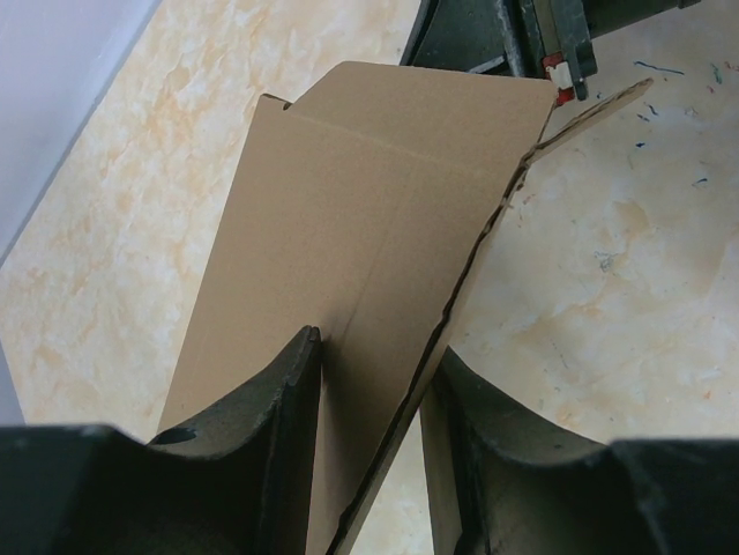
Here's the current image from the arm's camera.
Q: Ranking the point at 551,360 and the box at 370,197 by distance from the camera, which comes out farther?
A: the point at 551,360
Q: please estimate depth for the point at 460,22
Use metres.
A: around 0.196 metres
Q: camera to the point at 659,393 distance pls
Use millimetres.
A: around 251 millimetres
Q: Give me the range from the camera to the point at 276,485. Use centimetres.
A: around 8.0 centimetres
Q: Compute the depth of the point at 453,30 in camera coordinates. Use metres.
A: around 0.198 metres
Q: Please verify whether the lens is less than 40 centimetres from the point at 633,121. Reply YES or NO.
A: YES
